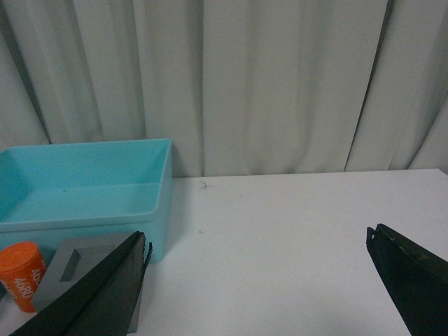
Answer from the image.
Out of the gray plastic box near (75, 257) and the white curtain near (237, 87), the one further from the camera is the white curtain.
